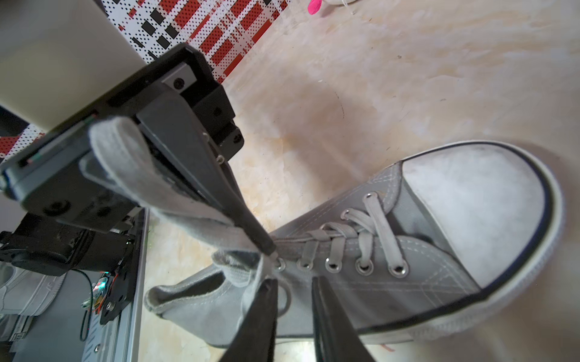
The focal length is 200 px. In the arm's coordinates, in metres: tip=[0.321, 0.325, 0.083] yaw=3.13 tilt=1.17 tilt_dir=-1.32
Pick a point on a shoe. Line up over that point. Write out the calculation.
Shoe: at (468, 201)
Going straight down, the gripper lands at: (345, 309)
Offset right in the picture ~ 0.084 m
Offset up in the picture ~ 0.035 m
Picture right, in the arm's axes = (cos(yaw), sin(yaw)) = (cos(3.13), sin(3.13)) = (-1.000, 0.012)
Picture up, in the arm's axes = (-sin(yaw), cos(yaw)) = (-0.012, -1.000)
Move = offset right * picture right + offset up * picture up = 0.084 * (-1.000, 0.012) + 0.035 * (-0.012, -1.000) = (-0.084, -0.034) m
Goal = tip + move = (0.321, 0.325) + (-0.084, -0.034) = (0.237, 0.291) m
Length of the move = sqrt((-0.084)**2 + (-0.034)**2) = 0.091 m
Lined up to begin with (within 0.02 m)? 0.091 >= 0.02, so no
